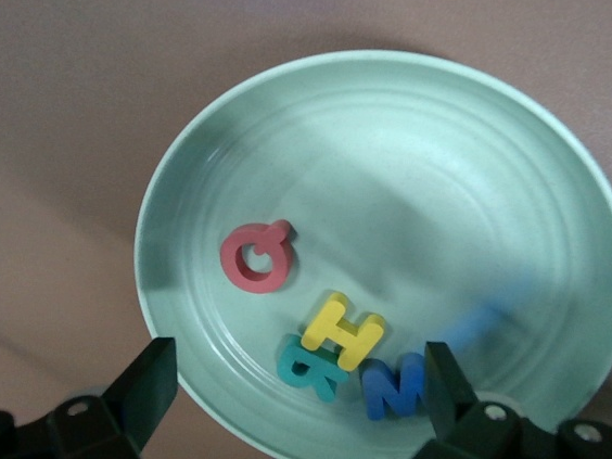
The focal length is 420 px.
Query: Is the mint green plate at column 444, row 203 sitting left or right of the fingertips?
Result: Should be right.
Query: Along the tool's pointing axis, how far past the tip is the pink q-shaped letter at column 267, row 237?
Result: Roughly 0.022m ahead of the tips.
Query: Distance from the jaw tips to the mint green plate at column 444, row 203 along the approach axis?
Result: Approx. 0.019m.
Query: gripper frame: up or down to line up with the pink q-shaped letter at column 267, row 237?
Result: It's up.
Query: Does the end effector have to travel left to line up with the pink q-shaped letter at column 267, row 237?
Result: yep
